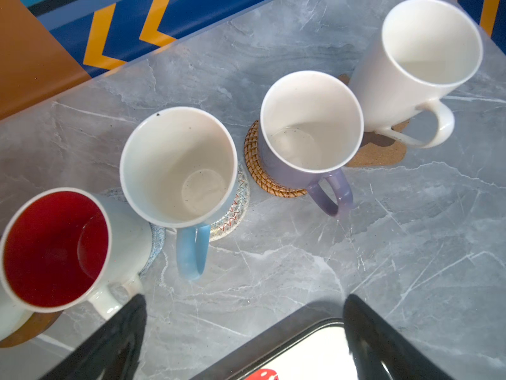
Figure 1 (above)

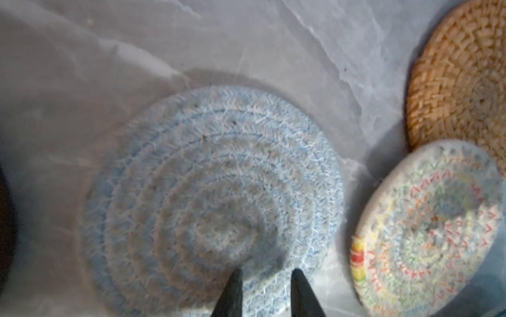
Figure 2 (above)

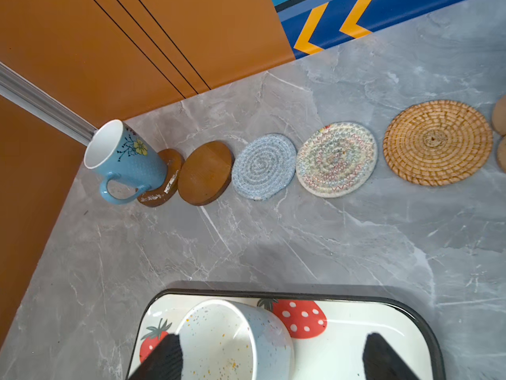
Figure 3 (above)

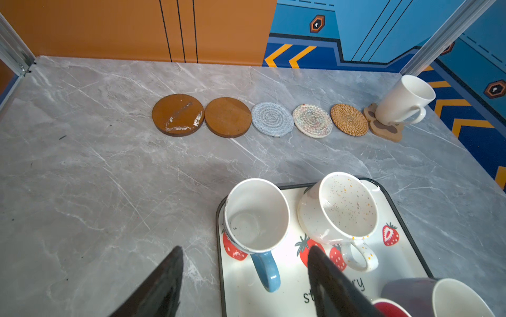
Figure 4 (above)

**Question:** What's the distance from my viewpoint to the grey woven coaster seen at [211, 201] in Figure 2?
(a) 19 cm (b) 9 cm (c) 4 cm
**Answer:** b

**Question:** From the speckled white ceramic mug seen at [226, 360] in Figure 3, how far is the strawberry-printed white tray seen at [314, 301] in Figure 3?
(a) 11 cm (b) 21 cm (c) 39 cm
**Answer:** a

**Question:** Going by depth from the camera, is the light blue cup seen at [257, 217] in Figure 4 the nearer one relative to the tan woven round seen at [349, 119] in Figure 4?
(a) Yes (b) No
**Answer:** a

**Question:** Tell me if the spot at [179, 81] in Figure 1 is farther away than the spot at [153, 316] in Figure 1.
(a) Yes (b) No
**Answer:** a

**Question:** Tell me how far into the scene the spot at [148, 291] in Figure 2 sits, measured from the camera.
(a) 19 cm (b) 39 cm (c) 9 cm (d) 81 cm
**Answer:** c

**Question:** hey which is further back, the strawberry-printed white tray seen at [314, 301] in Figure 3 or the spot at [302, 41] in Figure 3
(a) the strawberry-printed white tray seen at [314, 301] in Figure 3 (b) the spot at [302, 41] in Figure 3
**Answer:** b

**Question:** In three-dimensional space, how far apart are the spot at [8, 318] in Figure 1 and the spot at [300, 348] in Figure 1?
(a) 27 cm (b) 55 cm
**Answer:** a

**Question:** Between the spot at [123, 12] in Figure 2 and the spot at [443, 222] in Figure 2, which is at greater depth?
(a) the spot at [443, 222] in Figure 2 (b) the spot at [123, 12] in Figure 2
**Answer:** a

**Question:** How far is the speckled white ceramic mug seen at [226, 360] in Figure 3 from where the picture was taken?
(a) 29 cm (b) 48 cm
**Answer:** a

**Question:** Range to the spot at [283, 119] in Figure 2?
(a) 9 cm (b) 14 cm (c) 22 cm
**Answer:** a

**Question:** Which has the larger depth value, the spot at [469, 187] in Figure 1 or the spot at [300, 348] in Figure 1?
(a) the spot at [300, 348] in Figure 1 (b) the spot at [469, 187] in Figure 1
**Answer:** b

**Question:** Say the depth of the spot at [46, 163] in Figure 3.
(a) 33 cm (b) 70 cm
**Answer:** b

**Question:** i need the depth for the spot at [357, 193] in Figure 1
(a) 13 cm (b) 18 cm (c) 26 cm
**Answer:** c

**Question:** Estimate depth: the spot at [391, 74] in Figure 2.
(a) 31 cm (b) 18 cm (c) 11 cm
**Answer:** c

